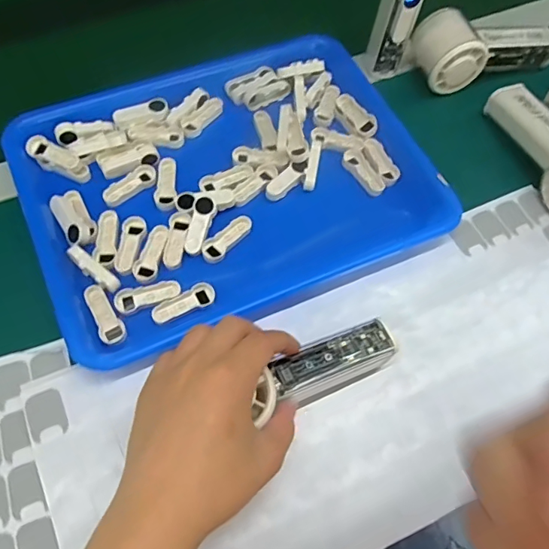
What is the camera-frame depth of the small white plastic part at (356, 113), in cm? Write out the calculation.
Edge pixels: (335, 101), (374, 135)
Physical size across the line of sight ~ 4.9 cm
Apparent size = sqrt((374 - 335)**2 + (135 - 101)**2) = 52 px
Focal length ~ 470 px
Depth = focal length * physical size / apparent size = 470 * 4.9 / 52 = 44.3 cm
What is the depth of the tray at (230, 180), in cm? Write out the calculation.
Edge pixels: (37, 258), (411, 134)
Physical size across the line of sight ~ 34.8 cm
Apparent size = sqrt((411 - 37)**2 + (258 - 134)**2) = 394 px
Depth = focal length * physical size / apparent size = 470 * 34.8 / 394 = 41.5 cm
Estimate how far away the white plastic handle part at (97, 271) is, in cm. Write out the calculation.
Edge pixels: (68, 249), (117, 290)
Physical size across the line of sight ~ 5.0 cm
Apparent size = sqrt((117 - 68)**2 + (290 - 249)**2) = 64 px
Depth = focal length * physical size / apparent size = 470 * 5.0 / 64 = 36.7 cm
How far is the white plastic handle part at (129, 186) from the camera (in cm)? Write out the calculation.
Edge pixels: (104, 201), (155, 169)
Physical size across the line of sight ~ 5.2 cm
Apparent size = sqrt((155 - 104)**2 + (201 - 169)**2) = 60 px
Depth = focal length * physical size / apparent size = 470 * 5.2 / 60 = 40.7 cm
